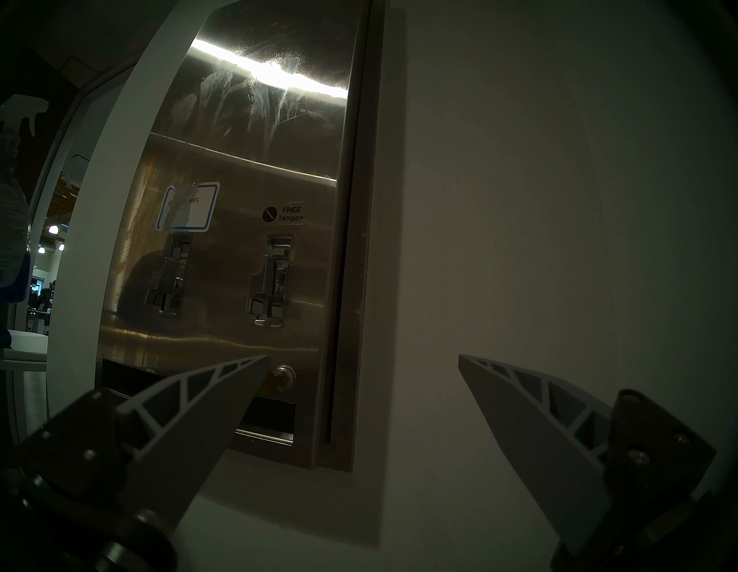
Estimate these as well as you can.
the panel @ (x=247, y=167) depth from viewpoint ... 29.0 cm.
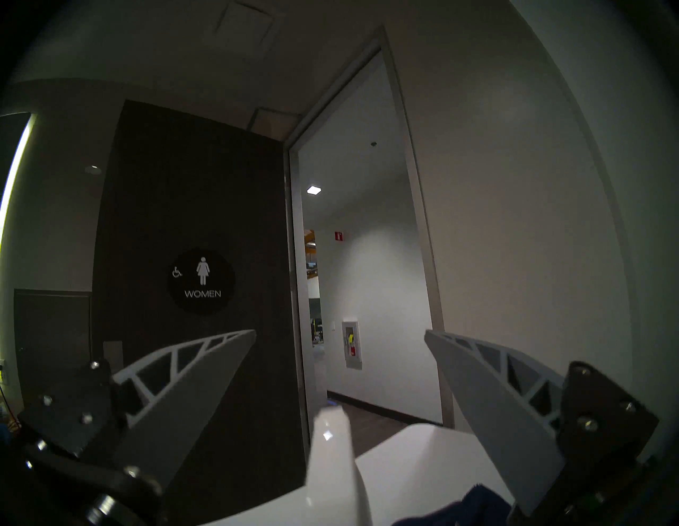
the spot at (x=363, y=386) depth from viewpoint ... 331.7 cm.
